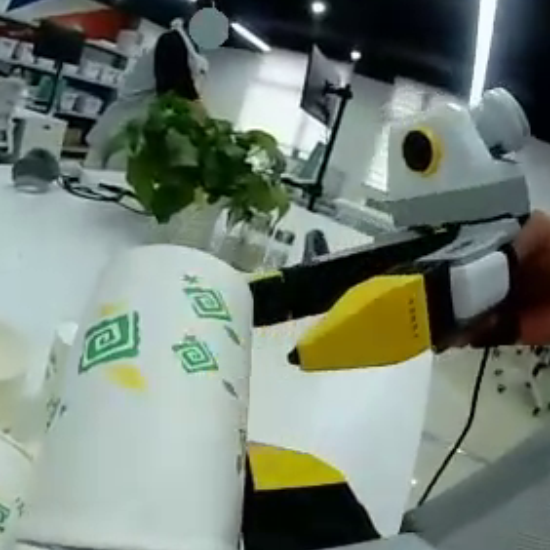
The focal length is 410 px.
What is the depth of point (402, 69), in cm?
489.5
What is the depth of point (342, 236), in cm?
167.0
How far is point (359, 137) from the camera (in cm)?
523.9
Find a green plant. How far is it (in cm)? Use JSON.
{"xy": [190, 158], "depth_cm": 76.0}
